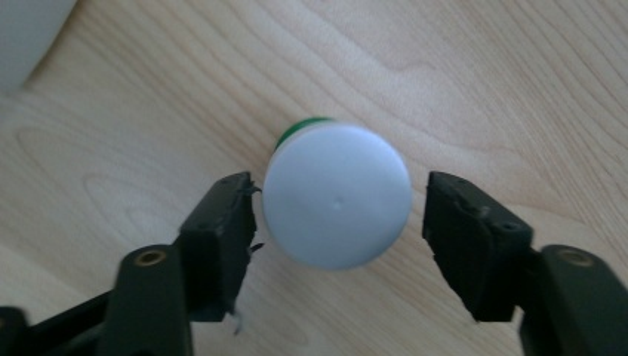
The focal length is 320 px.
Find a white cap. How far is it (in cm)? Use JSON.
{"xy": [336, 198], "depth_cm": 8.4}
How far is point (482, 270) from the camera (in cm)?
7.1
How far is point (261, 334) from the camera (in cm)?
15.5
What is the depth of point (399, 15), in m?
0.13
